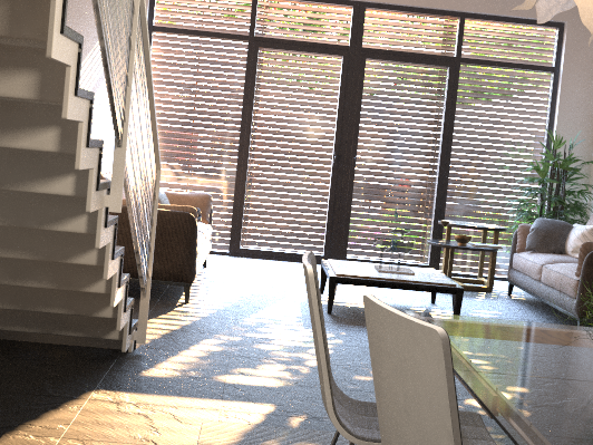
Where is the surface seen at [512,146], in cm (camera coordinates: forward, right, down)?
(1096, 241, -85)

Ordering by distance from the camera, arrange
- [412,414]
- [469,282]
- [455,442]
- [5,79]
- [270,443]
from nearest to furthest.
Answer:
[455,442] → [412,414] → [5,79] → [270,443] → [469,282]

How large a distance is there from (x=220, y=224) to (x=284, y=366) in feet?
17.8

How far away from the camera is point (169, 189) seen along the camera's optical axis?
10.9 meters

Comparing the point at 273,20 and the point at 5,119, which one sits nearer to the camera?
the point at 5,119

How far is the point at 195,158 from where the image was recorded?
428 inches

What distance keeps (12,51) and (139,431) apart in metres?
1.72

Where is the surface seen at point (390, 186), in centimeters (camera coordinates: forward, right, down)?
(1096, 105, -40)

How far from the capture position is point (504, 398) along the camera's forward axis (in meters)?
2.21

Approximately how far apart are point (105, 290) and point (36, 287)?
33 centimetres

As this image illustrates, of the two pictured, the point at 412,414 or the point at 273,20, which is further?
the point at 273,20

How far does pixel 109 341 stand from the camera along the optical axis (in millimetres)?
5650

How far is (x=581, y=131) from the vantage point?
10051 mm

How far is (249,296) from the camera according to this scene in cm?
811

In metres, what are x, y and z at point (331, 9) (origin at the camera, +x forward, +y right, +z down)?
(10.79, 0.39, -2.34)

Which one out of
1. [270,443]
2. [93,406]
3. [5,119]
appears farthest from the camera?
[93,406]

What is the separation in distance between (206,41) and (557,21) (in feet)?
12.7

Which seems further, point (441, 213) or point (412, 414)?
point (441, 213)

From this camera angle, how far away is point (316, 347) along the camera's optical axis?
273 centimetres

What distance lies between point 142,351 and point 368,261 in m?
5.56

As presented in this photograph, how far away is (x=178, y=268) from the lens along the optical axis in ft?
24.3

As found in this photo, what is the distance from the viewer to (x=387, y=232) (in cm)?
1099

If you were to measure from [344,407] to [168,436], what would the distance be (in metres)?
1.36
